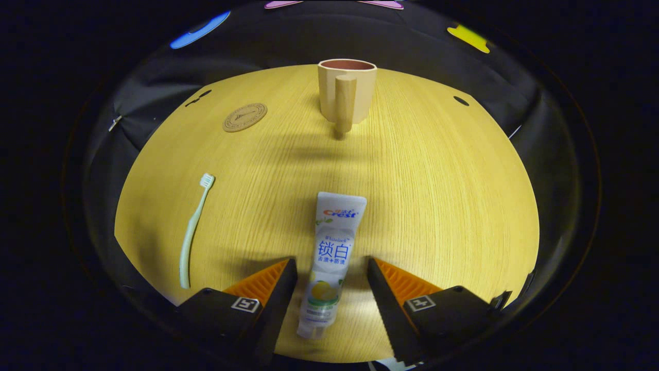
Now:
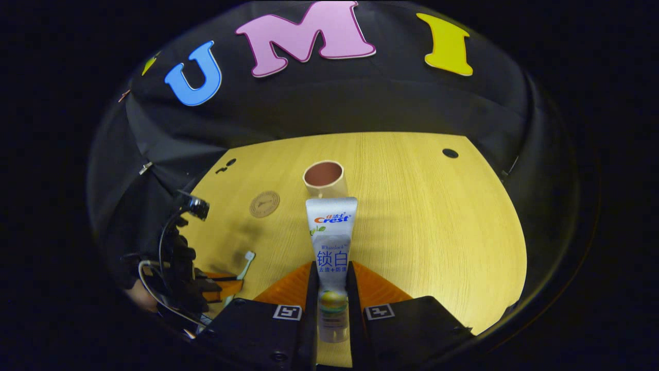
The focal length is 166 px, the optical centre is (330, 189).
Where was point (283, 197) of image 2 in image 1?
[272, 108]
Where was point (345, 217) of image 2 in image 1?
moved
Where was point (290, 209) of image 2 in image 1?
[279, 122]
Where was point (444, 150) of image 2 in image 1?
[454, 97]
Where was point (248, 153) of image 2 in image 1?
[227, 83]
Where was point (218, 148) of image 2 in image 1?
[193, 86]
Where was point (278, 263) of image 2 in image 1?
[262, 192]
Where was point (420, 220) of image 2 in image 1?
[451, 148]
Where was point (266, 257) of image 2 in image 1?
[241, 185]
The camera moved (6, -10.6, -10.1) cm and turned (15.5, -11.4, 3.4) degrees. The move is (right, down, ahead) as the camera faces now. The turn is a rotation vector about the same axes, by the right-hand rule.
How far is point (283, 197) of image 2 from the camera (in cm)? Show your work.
Match in image 1: (272, 108)
Lens distortion: too large to triangulate
Estimated depth ≈ 41.2 cm
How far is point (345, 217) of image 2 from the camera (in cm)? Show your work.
Match in image 1: it moved, so can't triangulate
Estimated depth ≈ 12.2 cm
